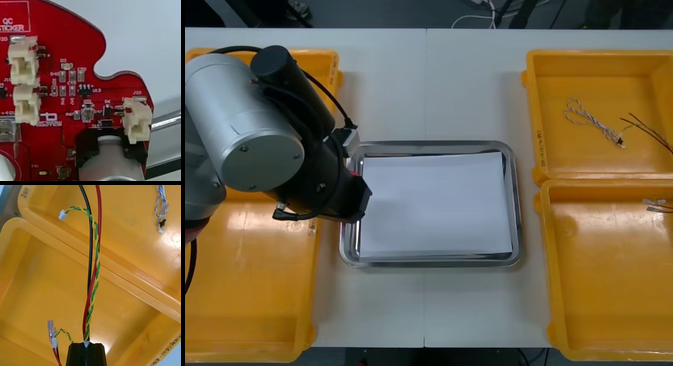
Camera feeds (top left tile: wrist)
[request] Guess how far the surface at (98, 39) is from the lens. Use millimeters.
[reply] 91 millimeters
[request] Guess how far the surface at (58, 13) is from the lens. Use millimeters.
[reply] 85 millimeters
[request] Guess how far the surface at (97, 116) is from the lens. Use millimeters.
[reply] 101 millimeters
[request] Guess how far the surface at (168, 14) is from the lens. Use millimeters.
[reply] 207 millimeters
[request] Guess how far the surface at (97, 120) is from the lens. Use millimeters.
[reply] 102 millimeters
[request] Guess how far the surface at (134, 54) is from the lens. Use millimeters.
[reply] 215 millimeters
